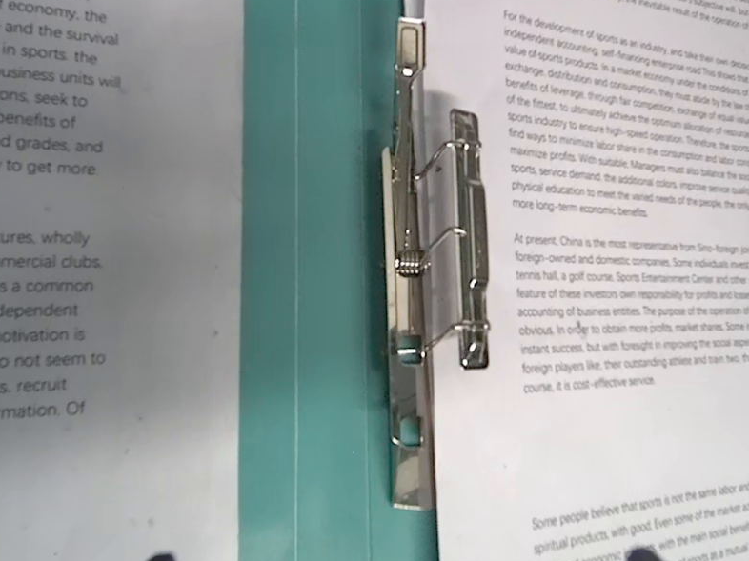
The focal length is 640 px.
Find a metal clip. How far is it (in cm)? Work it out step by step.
Location: (401, 176)
Edges: (384, 265), (488, 262)
Size in the image = sqrt((488 - 384)**2 + (265 - 262)**2) = 104 px
Actual size ~ 3.0 cm
Depth = focal length * actual size / size in the image = 640 * 3.0 / 104 = 18.5 cm
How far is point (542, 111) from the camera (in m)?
0.222
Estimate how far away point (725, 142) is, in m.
0.256
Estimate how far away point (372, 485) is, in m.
0.180
